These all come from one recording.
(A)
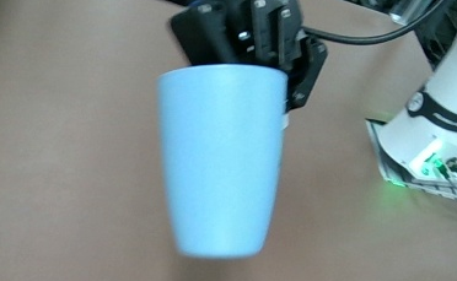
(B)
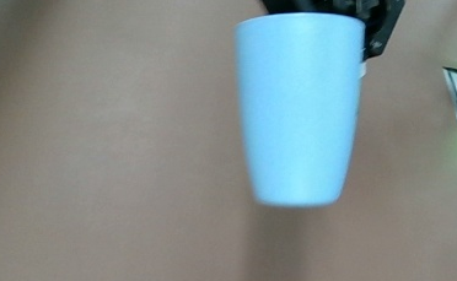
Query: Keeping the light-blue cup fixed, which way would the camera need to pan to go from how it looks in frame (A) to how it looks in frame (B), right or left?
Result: Left
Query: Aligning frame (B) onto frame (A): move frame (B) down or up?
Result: Down
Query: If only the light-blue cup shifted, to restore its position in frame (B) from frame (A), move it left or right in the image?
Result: Right
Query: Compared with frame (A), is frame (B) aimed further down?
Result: Yes
